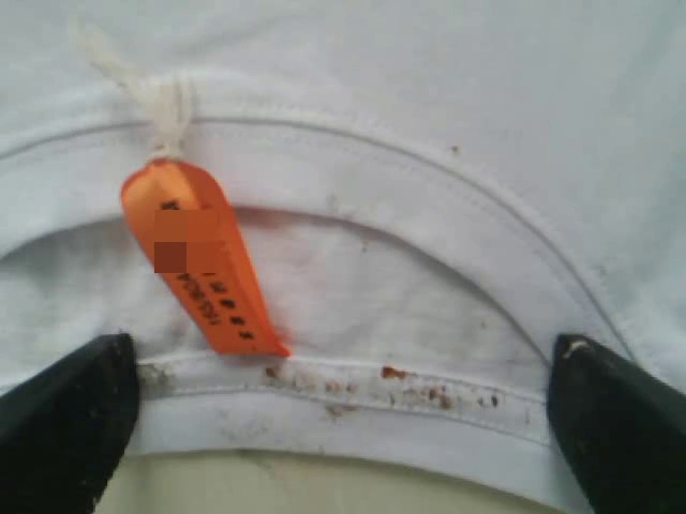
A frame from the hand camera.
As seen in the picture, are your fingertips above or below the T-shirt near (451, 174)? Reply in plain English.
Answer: In the picture, the fingertips are below the T-shirt near (451, 174).
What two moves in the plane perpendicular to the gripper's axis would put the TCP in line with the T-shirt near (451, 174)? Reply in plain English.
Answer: 0.8 inches right and 1.8 inches up should do it.
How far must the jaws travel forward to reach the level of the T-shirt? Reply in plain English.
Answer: Looks like 0.3 inches.
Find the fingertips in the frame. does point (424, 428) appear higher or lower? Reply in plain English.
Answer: Point (424, 428) is lower in the frame.
